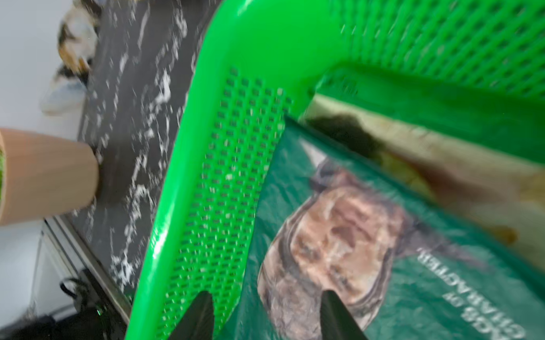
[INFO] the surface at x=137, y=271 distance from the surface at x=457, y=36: 43 cm.
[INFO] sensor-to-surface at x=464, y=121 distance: 15 cm.
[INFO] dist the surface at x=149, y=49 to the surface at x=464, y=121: 40 cm.
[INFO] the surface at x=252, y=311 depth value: 21 cm.
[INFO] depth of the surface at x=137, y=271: 39 cm.
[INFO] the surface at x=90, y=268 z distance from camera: 47 cm.
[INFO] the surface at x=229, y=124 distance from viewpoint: 19 cm.
